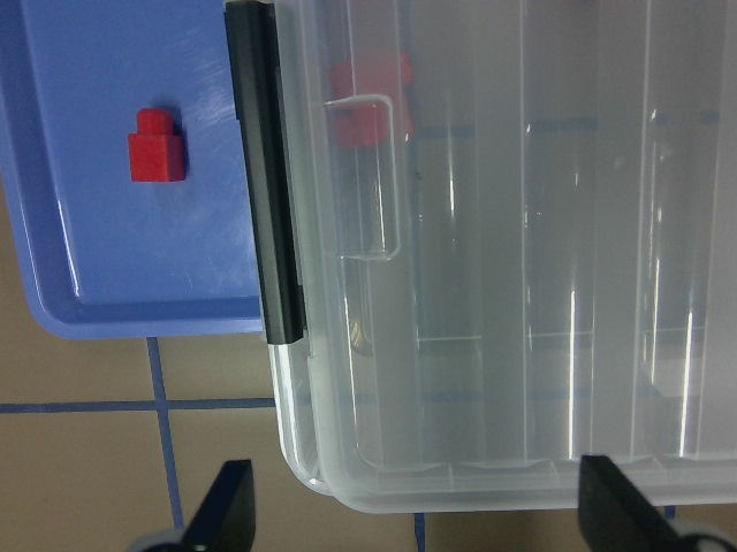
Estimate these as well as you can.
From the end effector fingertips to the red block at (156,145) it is 35.6 cm.
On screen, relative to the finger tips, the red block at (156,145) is higher.
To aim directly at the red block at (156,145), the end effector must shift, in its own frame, up.
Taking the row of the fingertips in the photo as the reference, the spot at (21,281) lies above it.
